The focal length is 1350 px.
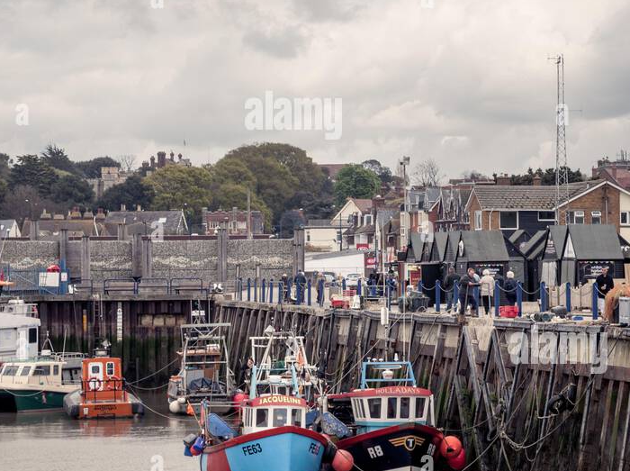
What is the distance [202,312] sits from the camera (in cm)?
7515

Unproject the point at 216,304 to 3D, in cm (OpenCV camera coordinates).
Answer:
(-570, 400, 7846)

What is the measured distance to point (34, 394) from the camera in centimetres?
5789

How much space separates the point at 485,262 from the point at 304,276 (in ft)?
62.2

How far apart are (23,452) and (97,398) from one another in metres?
10.1

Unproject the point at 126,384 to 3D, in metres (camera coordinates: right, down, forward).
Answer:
(-9.58, 7.53, 69.15)

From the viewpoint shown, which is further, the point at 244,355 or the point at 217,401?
the point at 244,355

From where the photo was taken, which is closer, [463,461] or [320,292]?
[463,461]

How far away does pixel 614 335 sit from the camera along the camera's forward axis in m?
30.9

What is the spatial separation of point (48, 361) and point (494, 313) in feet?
83.9

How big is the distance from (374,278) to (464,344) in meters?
30.3

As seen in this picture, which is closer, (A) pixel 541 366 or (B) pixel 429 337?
(A) pixel 541 366

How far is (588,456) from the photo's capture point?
3073 cm

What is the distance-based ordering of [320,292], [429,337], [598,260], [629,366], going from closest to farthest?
[629,366] < [429,337] < [598,260] < [320,292]

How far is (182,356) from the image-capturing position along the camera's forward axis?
64778mm

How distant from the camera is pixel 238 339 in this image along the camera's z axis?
230 feet

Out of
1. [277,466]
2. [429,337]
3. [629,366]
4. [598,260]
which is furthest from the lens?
[598,260]

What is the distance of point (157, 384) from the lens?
72.6m

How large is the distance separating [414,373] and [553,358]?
10287 millimetres

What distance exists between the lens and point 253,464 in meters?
36.2

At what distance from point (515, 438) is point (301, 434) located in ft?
18.1

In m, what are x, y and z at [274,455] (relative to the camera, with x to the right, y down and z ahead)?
(-1.07, 5.70, 35.56)

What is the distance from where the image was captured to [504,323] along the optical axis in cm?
3691
